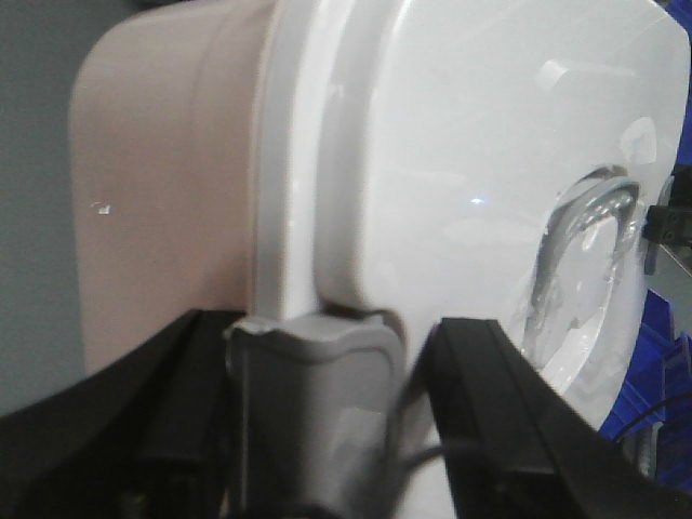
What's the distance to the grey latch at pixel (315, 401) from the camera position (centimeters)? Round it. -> 9 cm
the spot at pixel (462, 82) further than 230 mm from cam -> nope
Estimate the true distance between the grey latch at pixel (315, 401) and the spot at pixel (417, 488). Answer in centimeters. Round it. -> 6 cm
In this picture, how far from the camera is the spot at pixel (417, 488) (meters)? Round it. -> 0.13 m
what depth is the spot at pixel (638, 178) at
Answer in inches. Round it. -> 8 in
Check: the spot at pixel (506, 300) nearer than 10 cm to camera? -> nope
